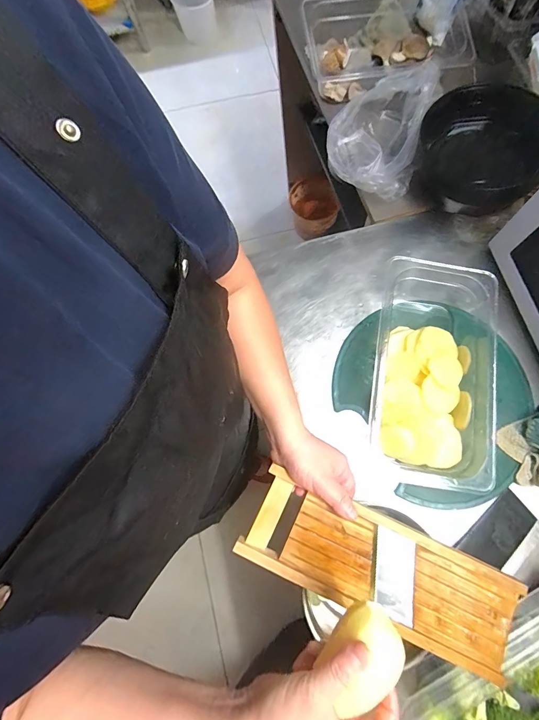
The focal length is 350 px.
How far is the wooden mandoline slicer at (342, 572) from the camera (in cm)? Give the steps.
Edges: (257, 513), (509, 632)
Actual size ≈ 30.7 cm
Size in pixels = √((509 − 257)² + (632 − 513)²) = 279 px
Distance from the camera = focal length × actual size ÷ size in pixels = 350 × 30.7 ÷ 279 = 38.5 cm
